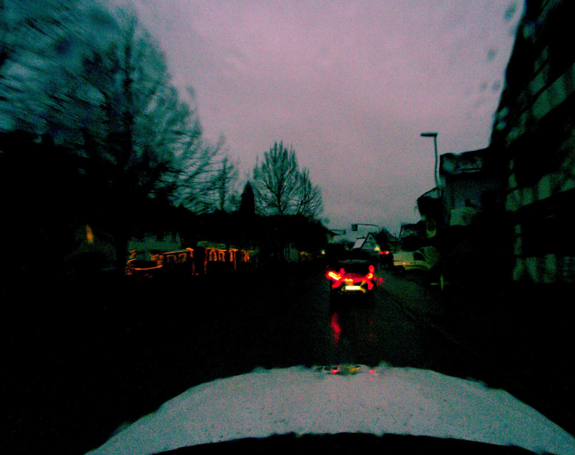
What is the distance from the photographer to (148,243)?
37393 mm

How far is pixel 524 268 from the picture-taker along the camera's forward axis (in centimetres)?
849

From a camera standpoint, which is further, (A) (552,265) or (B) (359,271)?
(B) (359,271)

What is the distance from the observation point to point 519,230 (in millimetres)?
8914

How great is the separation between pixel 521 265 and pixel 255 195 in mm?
19346

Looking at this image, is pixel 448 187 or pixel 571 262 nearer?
pixel 571 262

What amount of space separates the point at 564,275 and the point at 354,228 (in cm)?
3426

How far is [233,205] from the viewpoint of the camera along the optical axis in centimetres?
1675

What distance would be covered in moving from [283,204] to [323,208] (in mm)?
4709

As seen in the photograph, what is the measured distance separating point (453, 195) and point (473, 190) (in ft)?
4.18

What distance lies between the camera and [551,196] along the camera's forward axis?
23.2 feet

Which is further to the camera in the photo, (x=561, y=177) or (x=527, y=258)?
(x=527, y=258)

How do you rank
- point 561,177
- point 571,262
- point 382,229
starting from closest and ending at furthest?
1. point 571,262
2. point 561,177
3. point 382,229

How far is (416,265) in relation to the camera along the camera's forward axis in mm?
22986

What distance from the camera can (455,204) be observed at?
59.5 ft

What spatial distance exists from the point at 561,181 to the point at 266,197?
2191cm

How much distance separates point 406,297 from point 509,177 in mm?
5595

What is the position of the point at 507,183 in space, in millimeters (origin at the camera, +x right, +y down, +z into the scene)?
(7930, -1607, 9631)

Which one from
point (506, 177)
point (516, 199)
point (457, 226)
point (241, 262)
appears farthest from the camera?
point (241, 262)

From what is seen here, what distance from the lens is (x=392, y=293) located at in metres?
11.2

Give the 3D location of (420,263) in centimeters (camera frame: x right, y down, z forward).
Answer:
(1113, 296, 2291)

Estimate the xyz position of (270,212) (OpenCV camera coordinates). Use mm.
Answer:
(-1339, -1270, 26347)

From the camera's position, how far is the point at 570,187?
6343 mm
